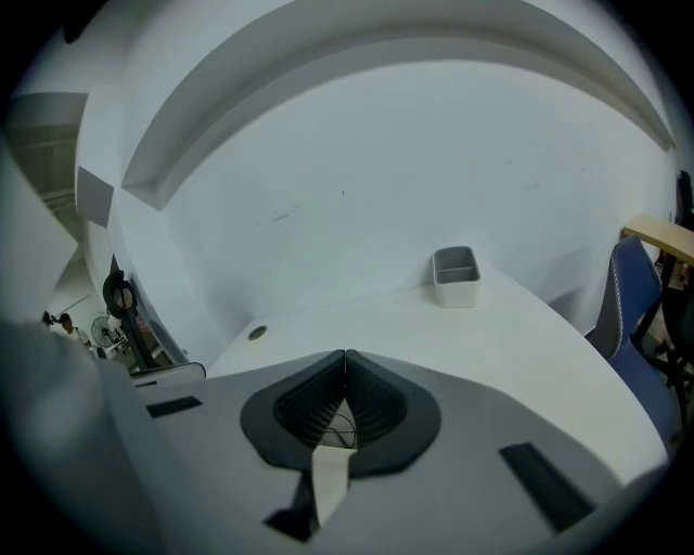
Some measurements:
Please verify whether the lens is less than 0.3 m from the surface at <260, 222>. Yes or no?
no
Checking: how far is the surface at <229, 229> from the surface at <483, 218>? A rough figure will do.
Estimated: 0.66 m.
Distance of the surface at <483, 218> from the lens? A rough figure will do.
That's 0.31 m.
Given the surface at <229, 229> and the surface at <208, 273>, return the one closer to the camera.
The surface at <229, 229> is closer.
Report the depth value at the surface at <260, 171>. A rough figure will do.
About 0.32 m from the camera.
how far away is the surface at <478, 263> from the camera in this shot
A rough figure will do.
I'd estimate 0.35 m.
